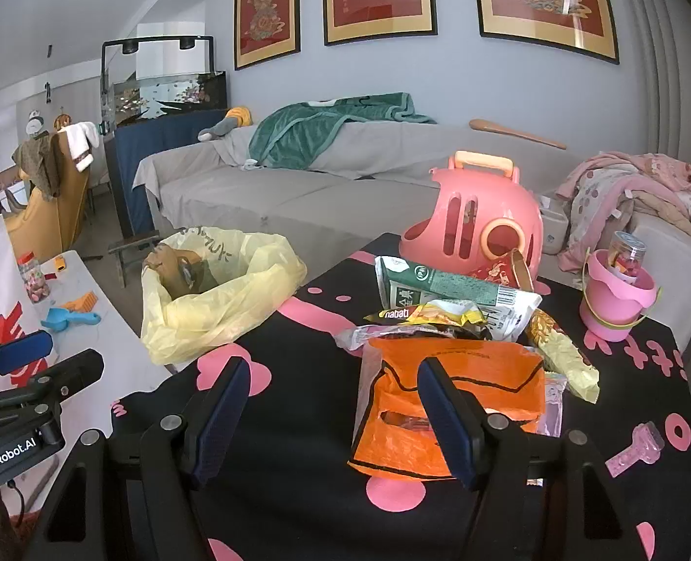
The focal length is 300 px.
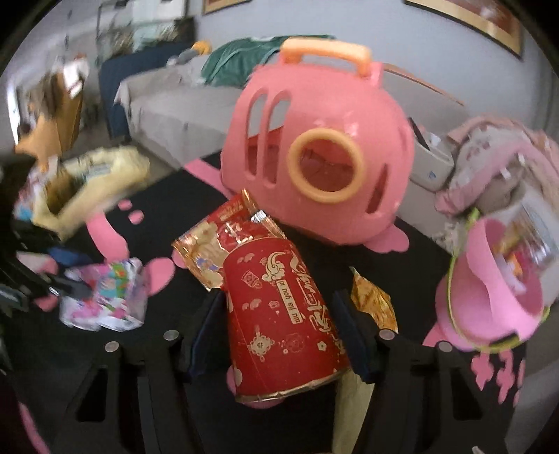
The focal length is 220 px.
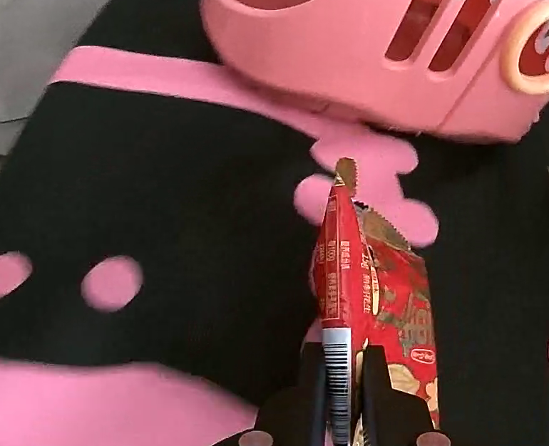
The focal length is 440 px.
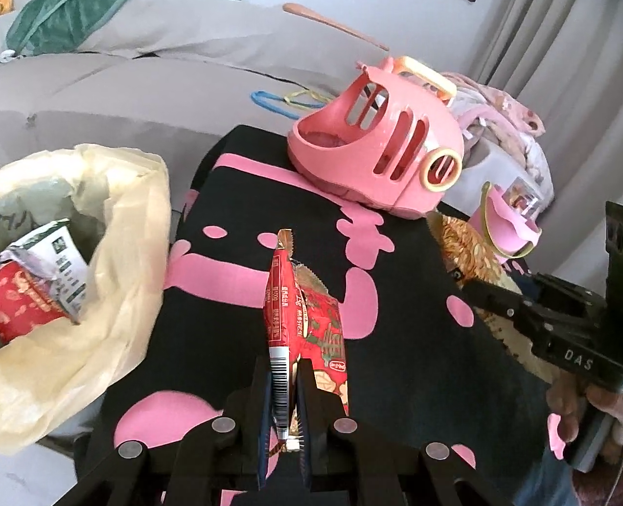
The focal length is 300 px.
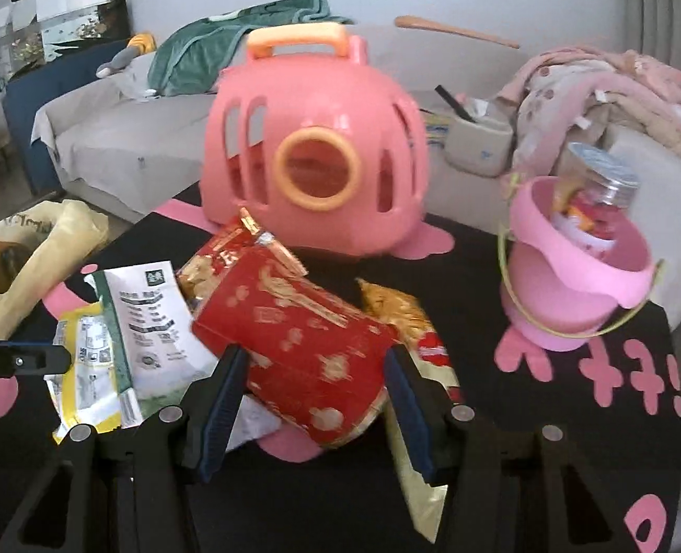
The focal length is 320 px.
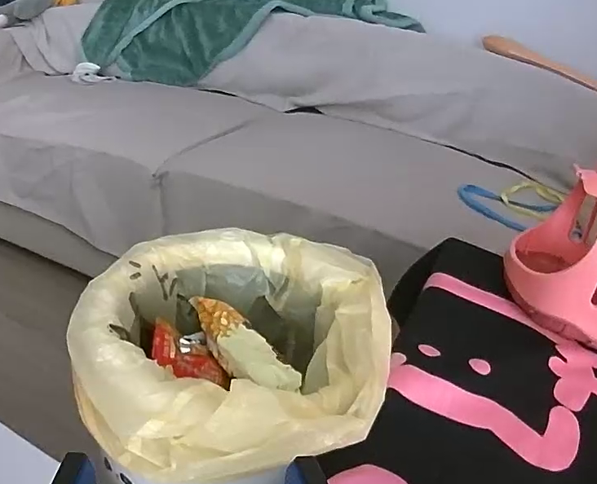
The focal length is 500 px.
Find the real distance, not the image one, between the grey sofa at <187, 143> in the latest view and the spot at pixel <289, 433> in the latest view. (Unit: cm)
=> 87.9 cm
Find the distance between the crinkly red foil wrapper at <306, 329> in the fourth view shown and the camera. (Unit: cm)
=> 12.8 cm
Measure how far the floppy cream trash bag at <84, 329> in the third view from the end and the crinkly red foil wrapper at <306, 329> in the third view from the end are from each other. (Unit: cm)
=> 11.8 cm
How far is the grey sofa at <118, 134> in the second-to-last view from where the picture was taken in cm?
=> 90.7 cm
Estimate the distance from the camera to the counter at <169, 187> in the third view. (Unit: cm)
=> 17.8 cm
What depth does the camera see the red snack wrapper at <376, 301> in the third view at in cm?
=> 12.4 cm
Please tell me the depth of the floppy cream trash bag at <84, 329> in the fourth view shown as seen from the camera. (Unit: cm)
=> 12.3 cm
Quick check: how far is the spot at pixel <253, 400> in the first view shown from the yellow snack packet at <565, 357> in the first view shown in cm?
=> 31.1 cm
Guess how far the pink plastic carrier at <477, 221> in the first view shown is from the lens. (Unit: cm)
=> 33.9 cm
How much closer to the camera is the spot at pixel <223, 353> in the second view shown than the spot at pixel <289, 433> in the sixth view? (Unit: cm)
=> 14.5 cm
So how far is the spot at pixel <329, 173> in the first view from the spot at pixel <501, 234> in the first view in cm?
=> 130.3 cm
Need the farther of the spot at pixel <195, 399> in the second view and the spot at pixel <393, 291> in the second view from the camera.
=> The spot at pixel <393, 291> in the second view
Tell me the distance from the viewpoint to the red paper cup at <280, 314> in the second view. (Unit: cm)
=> 9.5 cm
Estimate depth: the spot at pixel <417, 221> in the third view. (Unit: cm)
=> 19.9 cm
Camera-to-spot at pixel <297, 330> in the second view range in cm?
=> 8.9 cm
